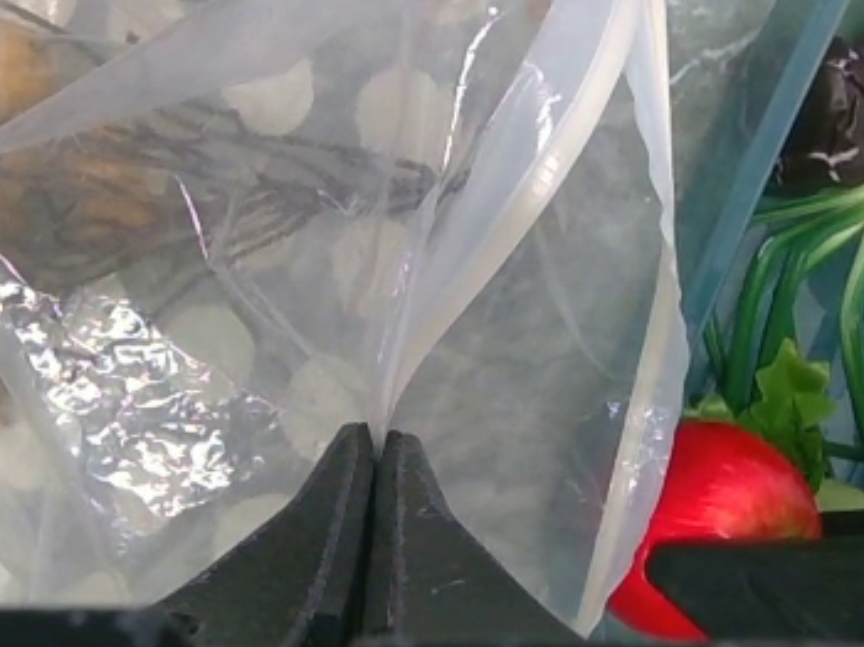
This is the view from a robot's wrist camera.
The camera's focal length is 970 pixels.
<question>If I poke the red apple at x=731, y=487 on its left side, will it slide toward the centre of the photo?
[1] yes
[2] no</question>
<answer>[2]</answer>
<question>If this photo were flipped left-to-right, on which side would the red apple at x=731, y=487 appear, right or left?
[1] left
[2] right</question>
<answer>[1]</answer>
